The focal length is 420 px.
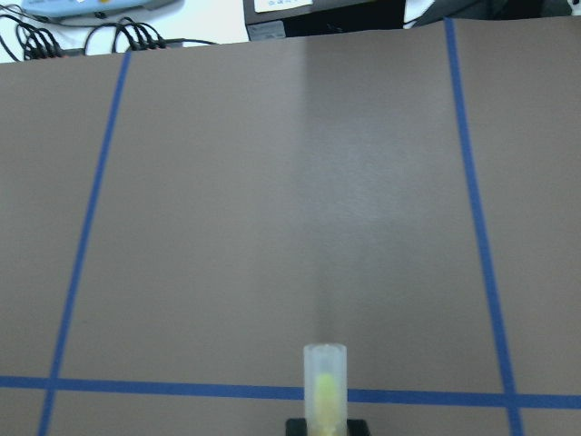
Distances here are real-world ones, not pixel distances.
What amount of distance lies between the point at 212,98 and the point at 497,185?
1.090 feet

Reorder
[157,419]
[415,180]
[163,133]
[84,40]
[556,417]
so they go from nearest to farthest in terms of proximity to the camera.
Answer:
[556,417] → [157,419] → [415,180] → [163,133] → [84,40]

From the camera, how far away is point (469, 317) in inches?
14.33

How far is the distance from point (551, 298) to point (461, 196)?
0.387 ft

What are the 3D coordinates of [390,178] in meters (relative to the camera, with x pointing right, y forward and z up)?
(0.103, 0.429, 0.039)

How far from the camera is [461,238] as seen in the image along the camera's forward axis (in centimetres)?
39.3

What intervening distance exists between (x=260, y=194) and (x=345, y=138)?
0.367 feet

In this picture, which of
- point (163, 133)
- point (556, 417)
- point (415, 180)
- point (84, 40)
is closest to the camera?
point (556, 417)

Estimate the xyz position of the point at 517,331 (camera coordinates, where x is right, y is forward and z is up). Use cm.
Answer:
(19.2, 35.4, -9.7)

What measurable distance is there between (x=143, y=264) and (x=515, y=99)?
427mm

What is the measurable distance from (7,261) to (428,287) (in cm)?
44.6

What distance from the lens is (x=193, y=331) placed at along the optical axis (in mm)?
397

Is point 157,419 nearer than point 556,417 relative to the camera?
No

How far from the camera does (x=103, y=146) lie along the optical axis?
506 millimetres

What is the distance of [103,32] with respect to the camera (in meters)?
0.710

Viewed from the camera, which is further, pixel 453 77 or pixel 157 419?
pixel 453 77

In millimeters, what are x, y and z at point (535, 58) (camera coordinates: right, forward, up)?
(269, 460, 174)

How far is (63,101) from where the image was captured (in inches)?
21.49

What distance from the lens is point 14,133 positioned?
53.6 cm

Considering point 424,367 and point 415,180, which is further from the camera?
point 415,180

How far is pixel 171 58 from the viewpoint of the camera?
1.791 ft

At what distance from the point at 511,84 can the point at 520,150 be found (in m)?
0.084

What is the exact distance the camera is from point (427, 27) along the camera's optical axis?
0.501 meters
